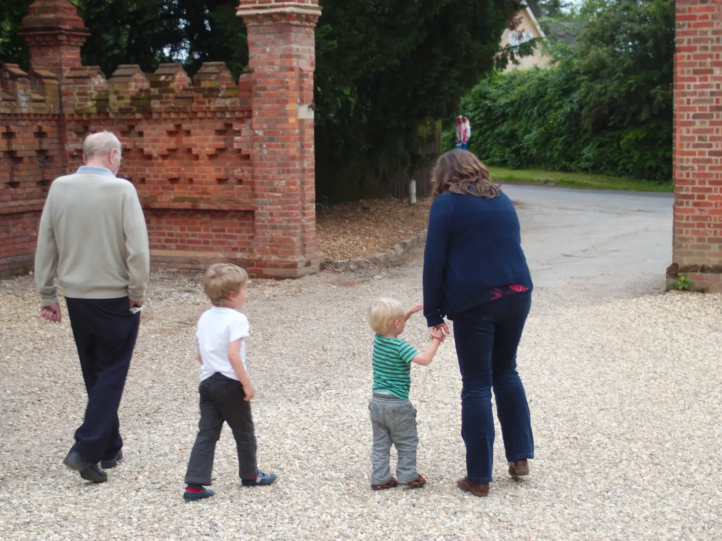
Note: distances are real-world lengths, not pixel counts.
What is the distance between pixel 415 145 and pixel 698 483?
42.2 ft

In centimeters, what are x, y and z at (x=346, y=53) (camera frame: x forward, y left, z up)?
(1332, 22, 326)

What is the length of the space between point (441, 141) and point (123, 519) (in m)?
18.8

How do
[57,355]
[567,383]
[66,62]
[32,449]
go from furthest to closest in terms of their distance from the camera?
[66,62], [57,355], [567,383], [32,449]

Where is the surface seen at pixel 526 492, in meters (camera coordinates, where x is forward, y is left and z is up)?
(4.64, -0.86, -1.16)

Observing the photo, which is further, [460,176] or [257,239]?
[257,239]

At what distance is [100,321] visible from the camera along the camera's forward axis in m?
4.86

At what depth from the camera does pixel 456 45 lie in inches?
602

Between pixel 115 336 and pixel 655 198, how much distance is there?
68.5 feet

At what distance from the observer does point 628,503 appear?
14.7 ft

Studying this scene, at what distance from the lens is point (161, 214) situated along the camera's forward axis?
40.0 ft

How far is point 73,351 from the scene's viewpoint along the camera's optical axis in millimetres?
8212

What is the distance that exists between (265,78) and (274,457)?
6.86 m

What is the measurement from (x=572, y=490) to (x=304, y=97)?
7.60 m

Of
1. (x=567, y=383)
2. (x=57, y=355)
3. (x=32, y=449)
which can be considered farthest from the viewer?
(x=57, y=355)

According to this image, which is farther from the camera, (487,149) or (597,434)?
(487,149)

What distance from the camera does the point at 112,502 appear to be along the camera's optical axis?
4.57 meters

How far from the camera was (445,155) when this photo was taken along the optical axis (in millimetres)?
4562

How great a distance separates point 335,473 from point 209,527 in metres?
0.96

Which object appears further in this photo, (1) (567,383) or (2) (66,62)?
(2) (66,62)

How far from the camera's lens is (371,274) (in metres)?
12.2

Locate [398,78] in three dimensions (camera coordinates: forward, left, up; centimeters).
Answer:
(1547, -66, 334)

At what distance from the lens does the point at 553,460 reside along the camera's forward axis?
16.9ft
